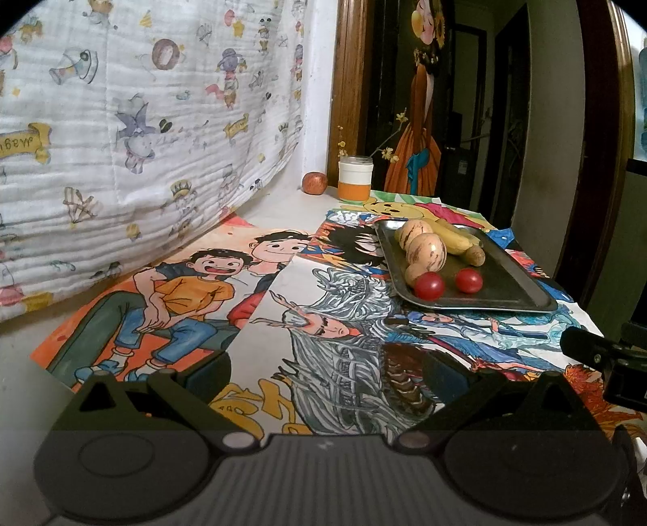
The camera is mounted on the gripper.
Query: At which pixel can you see any tomatoes, and how far away, in mm? Answer in JSON.
Result: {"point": [429, 286], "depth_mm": 282}
Query: Does point (x=209, y=314) lie beyond 100 mm of the camera? Answer in JSON.
Result: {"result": true}
Query: Locate a patterned white cloth and estimate the distance from the camera (mm). Answer in JSON.
Result: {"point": [121, 121], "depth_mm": 183}
Query: What's the distance to point (x=99, y=208) from the camera position in mm? Answer in JSON.
Result: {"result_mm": 186}
